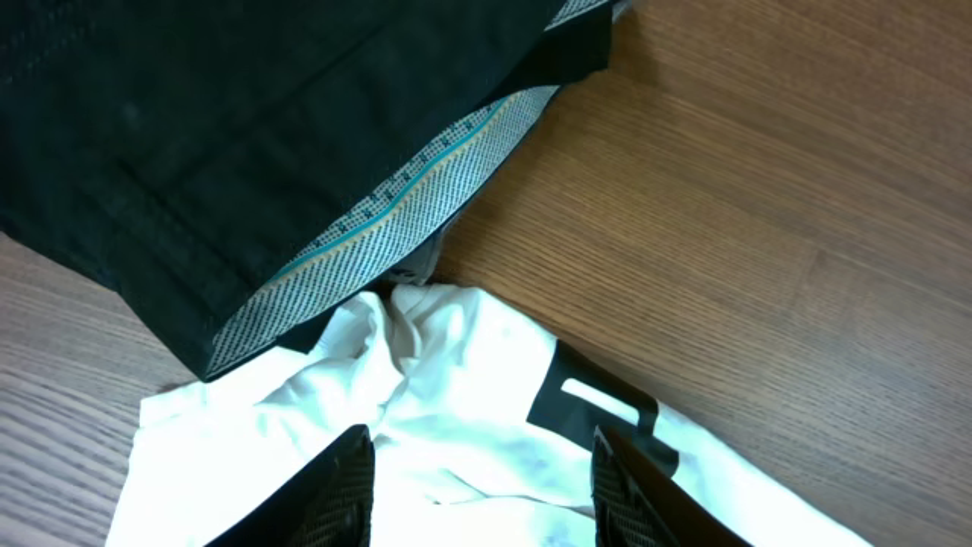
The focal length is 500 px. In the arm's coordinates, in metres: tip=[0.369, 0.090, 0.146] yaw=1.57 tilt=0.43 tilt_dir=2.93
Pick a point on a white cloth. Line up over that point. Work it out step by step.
White cloth: pixel (422, 369)
Going straight down, the gripper lands at: (456, 331)
Error right in the picture ≈ -0.016 m
Error up in the picture ≈ -0.019 m
Picture right, in the arm's axes = (cos(yaw), sin(yaw)) = (cos(1.57), sin(1.57)) = (0.001, 1.000)
Picture up, in the arm's axes = (-sin(yaw), cos(yaw)) = (-1.000, 0.001)
Move = error right · picture right + error up · picture up = -0.016 · (0.001, 1.000) + (-0.019) · (-1.000, 0.001) = (0.019, -0.016) m
Goal = tip + move = (0.369, 0.090) + (0.019, -0.016) = (0.388, 0.074) m
Length of the move = √(0.019² + (-0.016)²) = 0.025 m
Lined up to begin with (within 0.02 m)? 0.025 ≥ 0.02, so no
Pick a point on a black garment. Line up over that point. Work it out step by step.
Black garment: pixel (210, 119)
Going straight down, the gripper lands at: (456, 331)
Error right in the picture ≈ -0.072 m
Error up in the picture ≈ 0.075 m
Picture right, in the arm's axes = (cos(yaw), sin(yaw)) = (cos(1.57), sin(1.57)) = (0.001, 1.000)
Picture up, in the arm's axes = (-sin(yaw), cos(yaw)) = (-1.000, 0.001)
Move = error right · picture right + error up · picture up = -0.072 · (0.001, 1.000) + 0.075 · (-1.000, 0.001) = (-0.075, -0.072) m
Goal = tip + move = (0.369, 0.090) + (-0.075, -0.072) = (0.294, 0.018) m
Length of the move = √((-0.075)² + (-0.072)²) = 0.104 m
Lined up to begin with (within 0.02 m)? 0.104 ≥ 0.02, so no
